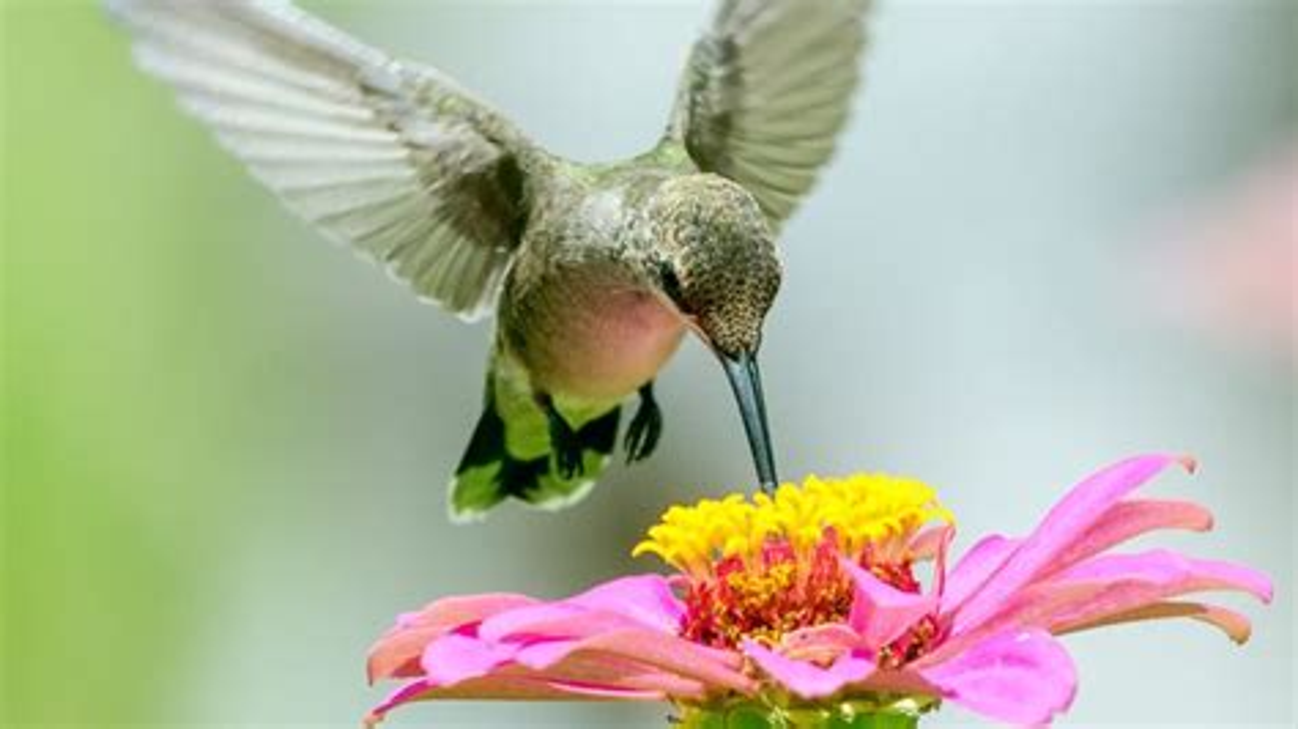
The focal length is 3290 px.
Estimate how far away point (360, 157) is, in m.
0.408
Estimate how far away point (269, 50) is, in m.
0.392
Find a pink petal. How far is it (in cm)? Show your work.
Pixel: (1061, 533)
Opposite edges: (954, 626), (1173, 456)
Span in pixels = √((1173 − 954)² + (626 − 456)²) = 277 px
Physical span ≈ 2.5 cm
Depth = focal length × physical span ÷ span in pixels = 3290 × 2.5 ÷ 277 = 29.7 cm
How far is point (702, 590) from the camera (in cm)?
32.0
